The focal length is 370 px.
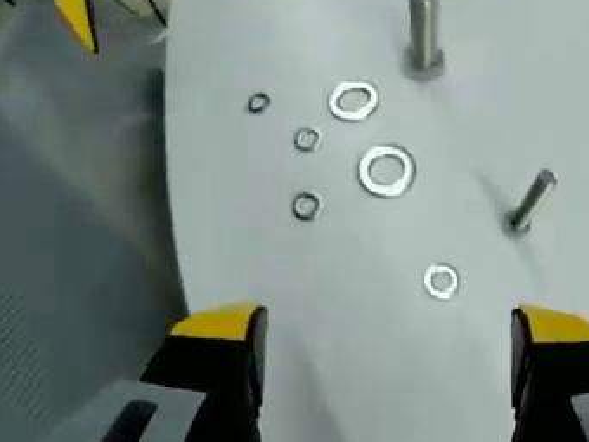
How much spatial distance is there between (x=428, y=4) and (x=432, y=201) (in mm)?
119

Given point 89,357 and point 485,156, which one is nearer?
point 89,357

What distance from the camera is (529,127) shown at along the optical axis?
0.645ft

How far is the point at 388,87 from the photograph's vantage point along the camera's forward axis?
0.786ft

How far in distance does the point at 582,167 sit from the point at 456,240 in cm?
9.8

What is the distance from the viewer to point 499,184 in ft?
0.627

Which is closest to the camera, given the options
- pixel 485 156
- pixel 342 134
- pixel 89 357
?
pixel 89 357

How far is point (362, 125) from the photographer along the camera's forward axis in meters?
0.233

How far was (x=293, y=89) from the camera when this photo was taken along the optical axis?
0.263 m

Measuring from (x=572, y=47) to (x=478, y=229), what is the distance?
0.184 metres

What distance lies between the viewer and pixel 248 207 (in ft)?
0.771

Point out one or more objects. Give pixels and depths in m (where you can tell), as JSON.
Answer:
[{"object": "mesh chair", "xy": [32, 250]}, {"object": "large upright bolt", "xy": [423, 32], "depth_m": 0.199}, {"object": "thin small bolt", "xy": [530, 201], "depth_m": 0.145}]

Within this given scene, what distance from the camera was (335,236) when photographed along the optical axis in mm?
211

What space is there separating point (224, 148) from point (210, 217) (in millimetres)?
53

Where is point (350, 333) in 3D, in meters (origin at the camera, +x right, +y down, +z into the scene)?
(0.027, 0.060, 0.188)

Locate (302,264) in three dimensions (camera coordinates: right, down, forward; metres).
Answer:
(0.004, 0.025, 0.211)

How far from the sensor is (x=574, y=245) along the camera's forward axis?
6.43 inches
